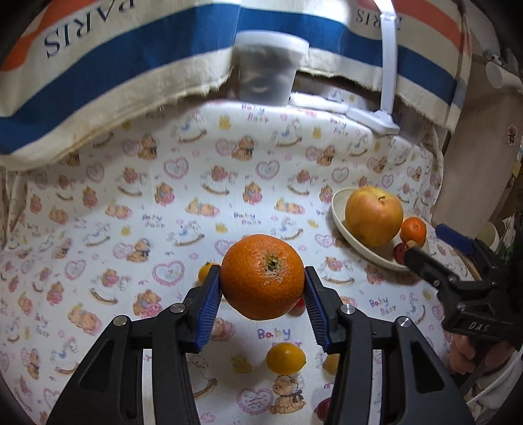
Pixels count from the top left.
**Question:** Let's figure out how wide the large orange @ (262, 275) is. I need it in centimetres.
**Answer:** ~4.6 centimetres

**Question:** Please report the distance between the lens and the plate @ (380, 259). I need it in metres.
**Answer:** ~0.211 metres

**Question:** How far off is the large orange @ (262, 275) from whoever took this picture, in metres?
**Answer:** ~0.095 metres

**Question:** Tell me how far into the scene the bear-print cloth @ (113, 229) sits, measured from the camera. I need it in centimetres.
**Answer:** ~22.2 centimetres

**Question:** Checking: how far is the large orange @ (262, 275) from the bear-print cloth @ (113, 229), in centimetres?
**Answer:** ~23.9 centimetres

